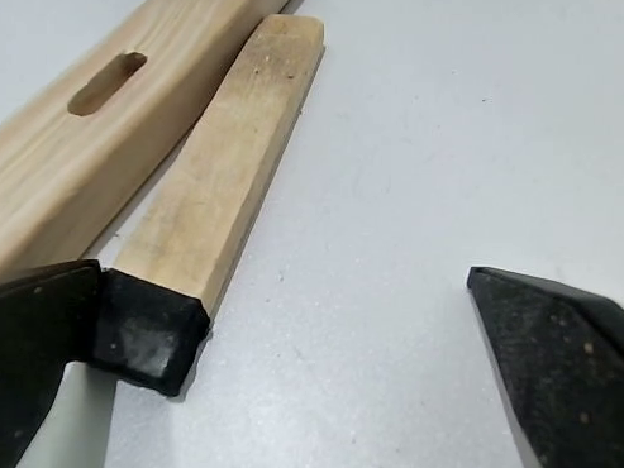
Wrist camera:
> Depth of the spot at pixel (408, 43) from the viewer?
Around 158 millimeters.
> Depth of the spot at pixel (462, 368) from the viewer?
Around 96 millimeters.
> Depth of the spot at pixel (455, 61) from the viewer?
Around 153 millimeters.
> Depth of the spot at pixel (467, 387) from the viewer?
Around 94 millimeters.
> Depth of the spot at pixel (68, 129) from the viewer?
Around 106 millimeters.
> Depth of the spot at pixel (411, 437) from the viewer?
Around 88 millimeters.
